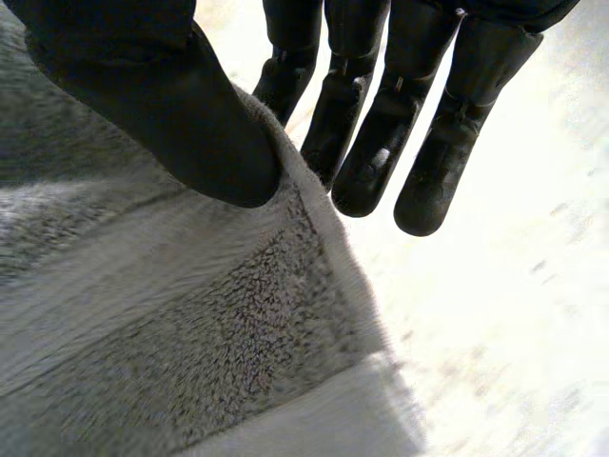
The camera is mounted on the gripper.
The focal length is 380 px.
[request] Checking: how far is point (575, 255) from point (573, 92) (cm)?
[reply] About 33.2 cm.
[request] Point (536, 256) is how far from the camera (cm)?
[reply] About 59.7 cm.
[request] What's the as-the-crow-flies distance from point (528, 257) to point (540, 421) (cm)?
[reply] About 23.7 cm.
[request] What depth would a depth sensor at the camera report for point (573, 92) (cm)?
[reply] About 71.1 cm.
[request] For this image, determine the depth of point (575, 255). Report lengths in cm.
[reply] About 60.1 cm.
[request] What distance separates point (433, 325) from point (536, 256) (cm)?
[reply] About 21.3 cm.
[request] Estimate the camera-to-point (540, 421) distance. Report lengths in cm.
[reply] About 50.7 cm.
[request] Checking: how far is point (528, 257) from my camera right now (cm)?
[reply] About 59.6 cm.
